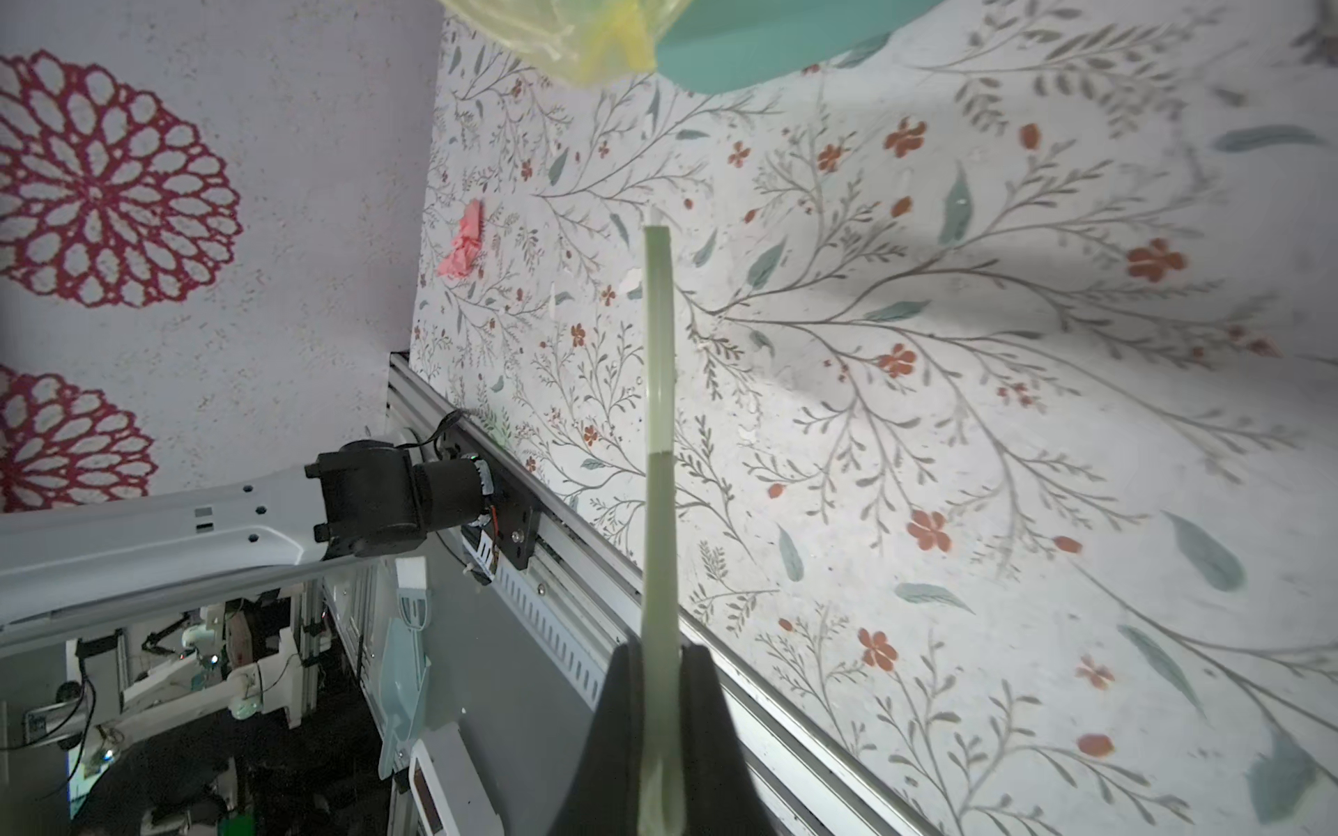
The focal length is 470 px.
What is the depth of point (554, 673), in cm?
42.2
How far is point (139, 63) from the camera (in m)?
0.445
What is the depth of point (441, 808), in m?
0.491
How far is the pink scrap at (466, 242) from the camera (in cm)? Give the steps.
True size ~ 8.4 cm
Opposite edges: (451, 276), (482, 209)
Size in pixels = sqrt((482 - 451)**2 + (276 - 209)**2) = 74 px
Distance = focal length * true size / size in pixels = 470 * 8.4 / 74 = 53.4 cm
